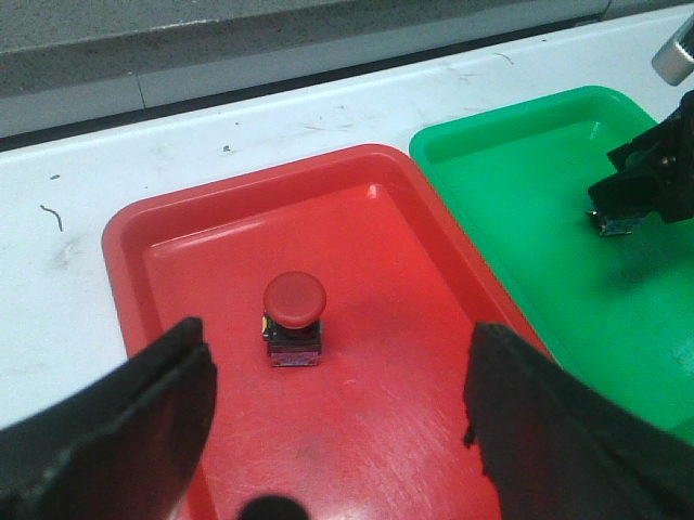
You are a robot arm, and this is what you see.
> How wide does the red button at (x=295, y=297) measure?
About 36 millimetres.
